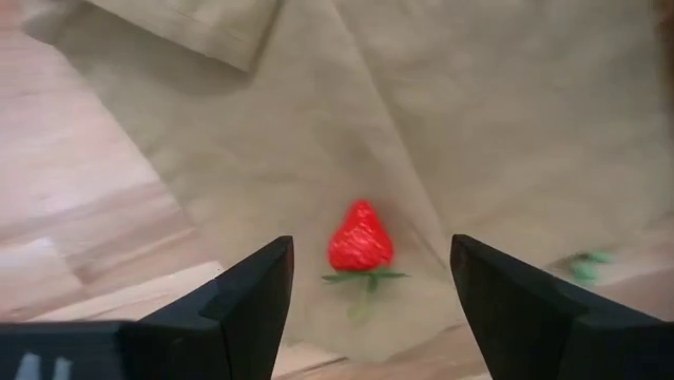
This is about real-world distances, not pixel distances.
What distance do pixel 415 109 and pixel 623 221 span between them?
0.13 meters

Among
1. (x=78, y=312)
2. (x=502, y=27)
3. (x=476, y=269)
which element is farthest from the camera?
(x=78, y=312)

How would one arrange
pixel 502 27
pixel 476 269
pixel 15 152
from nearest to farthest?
pixel 476 269, pixel 502 27, pixel 15 152

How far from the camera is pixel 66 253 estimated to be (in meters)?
0.20

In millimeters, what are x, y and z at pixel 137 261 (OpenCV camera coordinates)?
(-114, 41, 197)

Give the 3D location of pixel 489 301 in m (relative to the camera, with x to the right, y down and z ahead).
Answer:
(0.037, 0.027, 0.081)

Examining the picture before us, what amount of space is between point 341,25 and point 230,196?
98 mm

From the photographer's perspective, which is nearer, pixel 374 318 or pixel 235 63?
pixel 235 63

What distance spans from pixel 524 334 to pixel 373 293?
13.8 cm

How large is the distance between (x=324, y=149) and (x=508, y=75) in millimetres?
90

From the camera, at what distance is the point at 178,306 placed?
63 millimetres

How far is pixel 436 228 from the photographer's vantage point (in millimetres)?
186

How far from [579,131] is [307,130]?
13.1 centimetres

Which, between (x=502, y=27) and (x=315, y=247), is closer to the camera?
(x=502, y=27)

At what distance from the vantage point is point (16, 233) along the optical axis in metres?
0.19

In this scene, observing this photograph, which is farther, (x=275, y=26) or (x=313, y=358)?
(x=313, y=358)

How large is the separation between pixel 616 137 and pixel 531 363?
150mm

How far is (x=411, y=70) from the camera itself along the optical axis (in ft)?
0.50

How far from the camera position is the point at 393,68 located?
5.97 inches

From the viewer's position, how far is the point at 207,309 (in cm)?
6.2

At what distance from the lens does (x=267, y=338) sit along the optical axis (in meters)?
0.08

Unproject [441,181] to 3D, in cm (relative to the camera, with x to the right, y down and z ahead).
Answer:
(5.2, -0.4, 16.9)

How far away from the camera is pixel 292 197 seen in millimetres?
169
